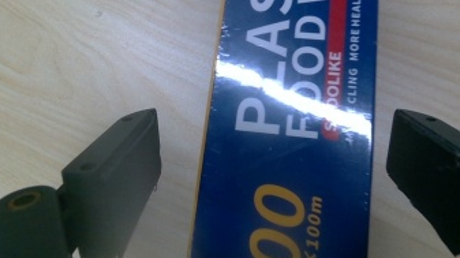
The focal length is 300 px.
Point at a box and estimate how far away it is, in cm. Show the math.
Location: (281, 212)
Endpoints: (210, 103), (373, 110)
Size in pixels = √((373 - 210)² + (110 - 103)²) = 163 px
True size ≈ 5.0 cm
Depth = focal length · true size / size in pixels = 300 · 5.0 / 163 = 9.2 cm
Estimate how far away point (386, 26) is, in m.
0.15
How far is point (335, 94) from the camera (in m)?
0.09
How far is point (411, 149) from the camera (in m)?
0.09
